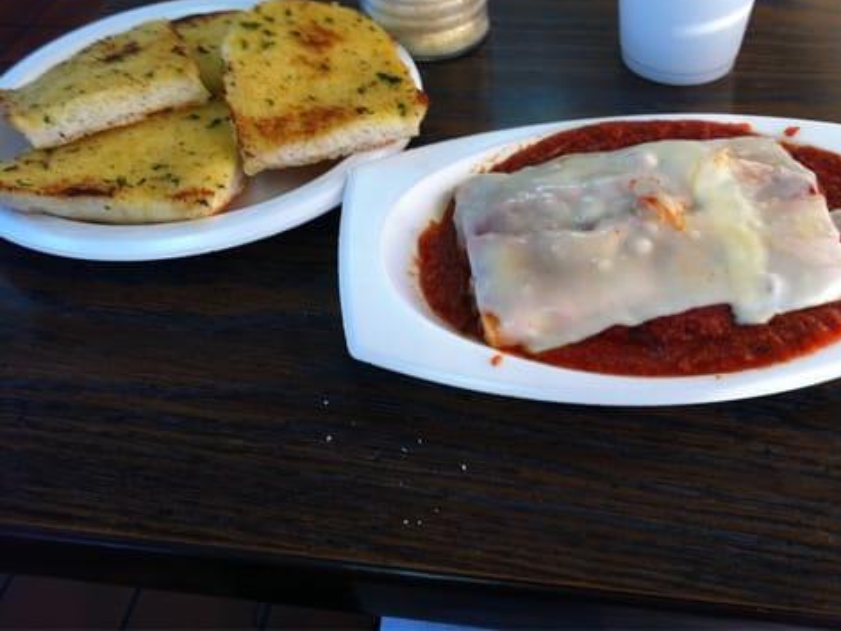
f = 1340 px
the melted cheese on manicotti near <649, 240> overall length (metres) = 0.13
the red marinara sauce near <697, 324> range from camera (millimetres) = 471
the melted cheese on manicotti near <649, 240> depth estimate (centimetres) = 49
